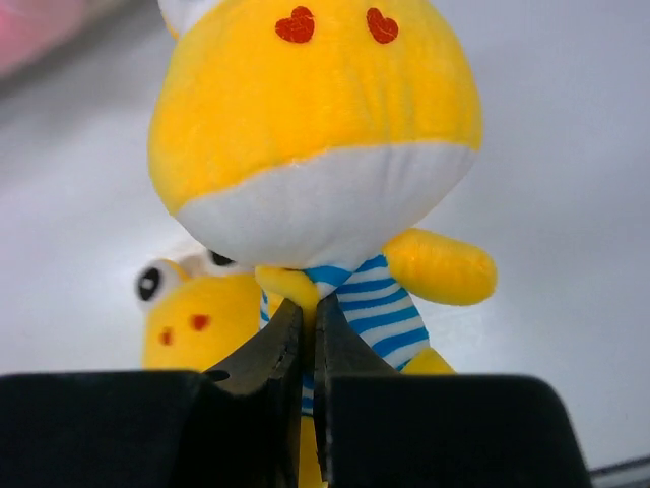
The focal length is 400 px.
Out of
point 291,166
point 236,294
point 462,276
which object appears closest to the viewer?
point 291,166

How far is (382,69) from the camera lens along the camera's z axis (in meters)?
0.120

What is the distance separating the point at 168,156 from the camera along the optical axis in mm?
125

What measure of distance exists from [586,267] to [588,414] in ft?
0.369

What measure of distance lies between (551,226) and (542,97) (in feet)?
0.323

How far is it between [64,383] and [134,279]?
1.066 ft

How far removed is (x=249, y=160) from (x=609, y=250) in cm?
30.2

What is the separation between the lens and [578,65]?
30.0 centimetres

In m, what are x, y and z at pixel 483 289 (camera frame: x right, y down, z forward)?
(0.063, 0.017, 0.160)

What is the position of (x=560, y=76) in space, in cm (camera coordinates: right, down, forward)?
(17.7, -12.9, 30.1)

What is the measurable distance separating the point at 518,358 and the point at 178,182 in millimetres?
287

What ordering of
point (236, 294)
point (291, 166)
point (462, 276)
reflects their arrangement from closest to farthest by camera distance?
point (291, 166) → point (462, 276) → point (236, 294)

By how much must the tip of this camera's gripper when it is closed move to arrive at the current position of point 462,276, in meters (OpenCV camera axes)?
(0.058, -0.008, 0.006)

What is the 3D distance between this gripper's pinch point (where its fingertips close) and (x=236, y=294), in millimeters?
121

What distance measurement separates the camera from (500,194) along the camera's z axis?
1.004ft

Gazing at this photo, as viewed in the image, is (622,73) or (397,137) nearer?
(397,137)

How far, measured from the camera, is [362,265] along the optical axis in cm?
14.9

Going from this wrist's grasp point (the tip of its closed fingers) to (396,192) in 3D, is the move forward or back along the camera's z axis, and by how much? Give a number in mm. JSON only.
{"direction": "back", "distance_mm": 21}

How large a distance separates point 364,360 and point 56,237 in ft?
1.133

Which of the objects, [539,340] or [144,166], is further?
[144,166]

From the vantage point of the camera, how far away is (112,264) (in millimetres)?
330

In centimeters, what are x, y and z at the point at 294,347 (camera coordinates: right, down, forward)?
(-0.7, 2.3, 9.2)

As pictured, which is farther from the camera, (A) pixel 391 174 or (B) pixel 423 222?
(B) pixel 423 222

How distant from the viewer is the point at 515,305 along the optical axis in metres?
0.307

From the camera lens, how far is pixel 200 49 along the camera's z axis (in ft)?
0.410

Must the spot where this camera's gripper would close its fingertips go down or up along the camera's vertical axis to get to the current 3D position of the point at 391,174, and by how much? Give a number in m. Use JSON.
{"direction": "up", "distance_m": 0.042}

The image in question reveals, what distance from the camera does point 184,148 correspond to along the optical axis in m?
0.122
